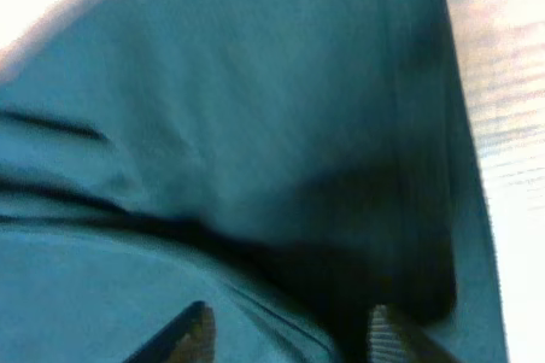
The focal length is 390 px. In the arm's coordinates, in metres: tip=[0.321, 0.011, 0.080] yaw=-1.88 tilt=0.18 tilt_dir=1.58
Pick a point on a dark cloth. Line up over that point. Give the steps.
Dark cloth: at (216, 156)
Going straight down, the gripper lands at: (325, 174)
Offset right in the image ~ -0.048 m
Offset up in the image ~ 0.005 m
Image right, in the arm's axes = (cos(yaw), sin(yaw)) = (cos(-1.88), sin(-1.88)) = (-0.304, -0.953)
Image up, in the arm's axes = (-sin(yaw), cos(yaw)) = (0.953, -0.304)
Move = offset right * image right + offset up * image up = -0.048 * (-0.304, -0.953) + 0.005 * (0.953, -0.304) = (0.019, 0.044) m
New position = tip + move = (0.321, 0.011) + (0.019, 0.044) = (0.340, 0.055) m
Length of the move = sqrt(0.019**2 + 0.044**2) = 0.048 m
Lined up before moving (within 0.02 m)? 0.048 >= 0.02, so no
